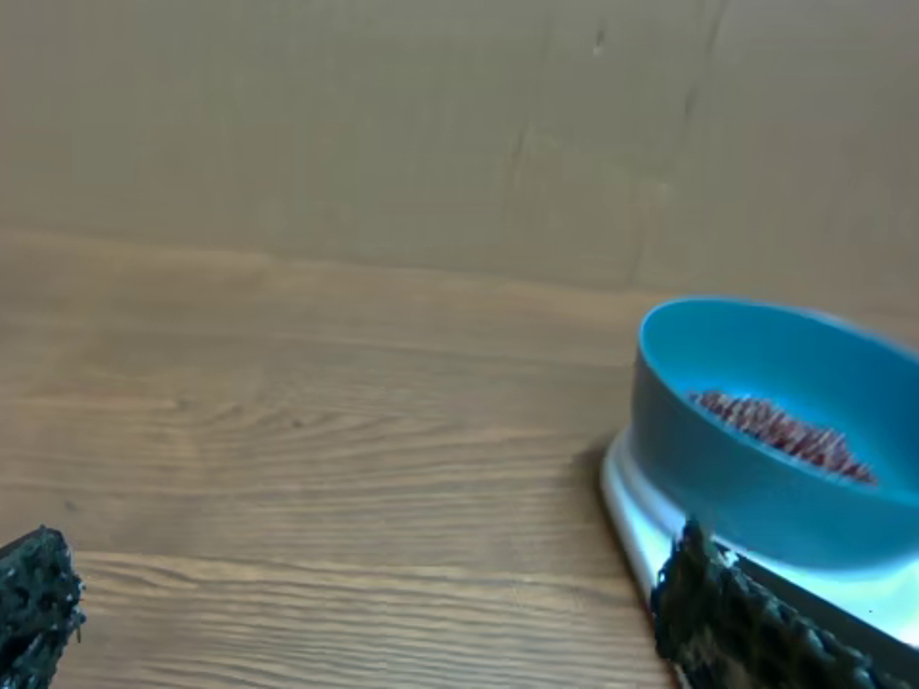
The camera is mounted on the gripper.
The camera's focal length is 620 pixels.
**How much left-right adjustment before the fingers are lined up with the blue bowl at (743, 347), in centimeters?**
21.8 cm to the right

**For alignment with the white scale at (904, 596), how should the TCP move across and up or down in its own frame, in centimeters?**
24.9 cm to the right and 16.4 cm down

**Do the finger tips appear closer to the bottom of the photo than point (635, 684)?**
no

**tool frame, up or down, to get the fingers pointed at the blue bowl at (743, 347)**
down

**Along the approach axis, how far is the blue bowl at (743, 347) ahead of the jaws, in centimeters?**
approx. 26.4 cm

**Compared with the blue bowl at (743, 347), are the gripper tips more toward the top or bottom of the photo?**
bottom

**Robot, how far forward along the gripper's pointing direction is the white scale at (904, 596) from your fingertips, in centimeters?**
approx. 14.1 cm

